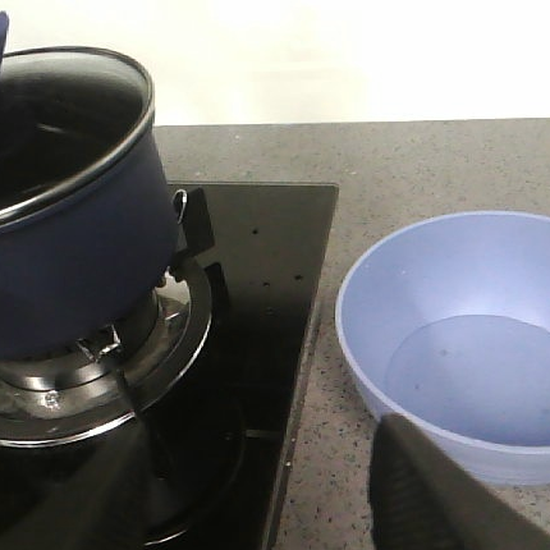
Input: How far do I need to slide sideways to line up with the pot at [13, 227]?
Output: left by 102 mm
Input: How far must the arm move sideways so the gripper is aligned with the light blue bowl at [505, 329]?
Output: right by 137 mm
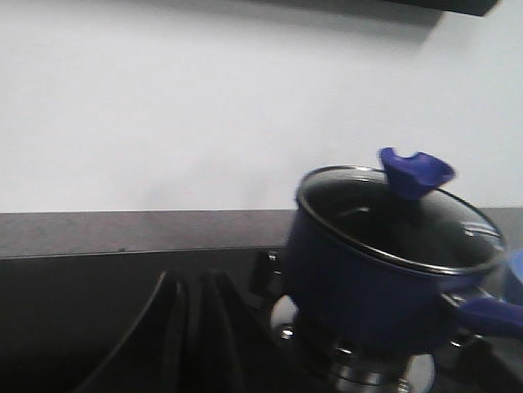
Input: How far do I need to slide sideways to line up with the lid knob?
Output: right by 172 mm
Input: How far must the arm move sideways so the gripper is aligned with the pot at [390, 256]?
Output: right by 138 mm
